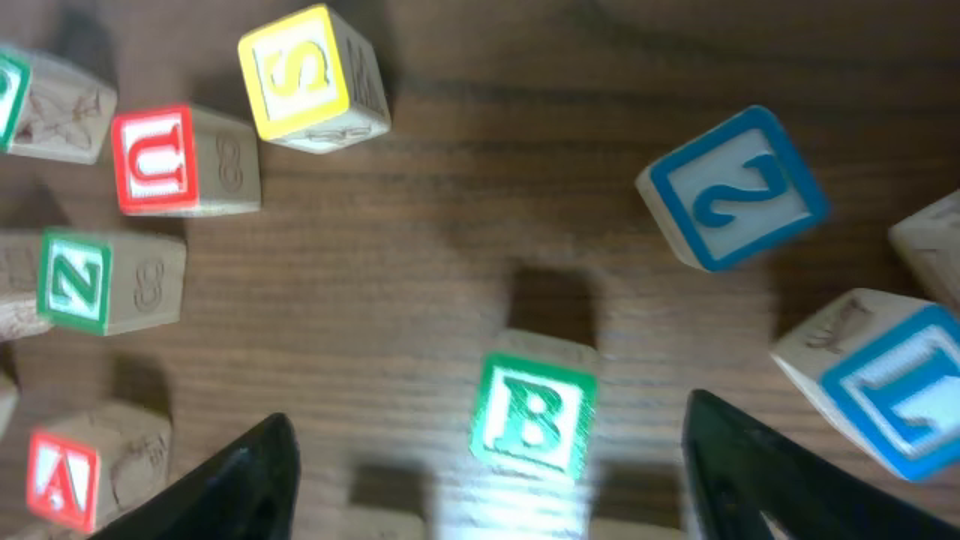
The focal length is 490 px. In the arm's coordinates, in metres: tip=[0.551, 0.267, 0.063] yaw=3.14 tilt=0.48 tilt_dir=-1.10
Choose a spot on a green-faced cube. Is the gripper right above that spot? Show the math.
Green-faced cube: at (534, 398)
Going straight down, the gripper lands at: (504, 401)
Offset right in the picture ≈ 0.007 m
Offset up in the picture ≈ 0.002 m
Picture right, in the arm's axes = (cos(yaw), sin(yaw)) = (cos(3.14), sin(3.14)) = (-1.000, 0.002)
Picture up, in the arm's axes = (-sin(yaw), cos(yaw)) = (-0.002, -1.000)
Move = offset right * picture right + offset up * picture up = 0.007 * (-1.000, 0.002) + 0.002 * (-0.002, -1.000) = (-0.007, -0.002) m
New position = tip + move = (0.551, 0.267) + (-0.007, -0.002) = (0.544, 0.265) m
Length of the move = sqrt((-0.007)^2 + (-0.002)^2) = 0.007 m
Lined up (within 0.02 m)? 0.007 < 0.02, so yes
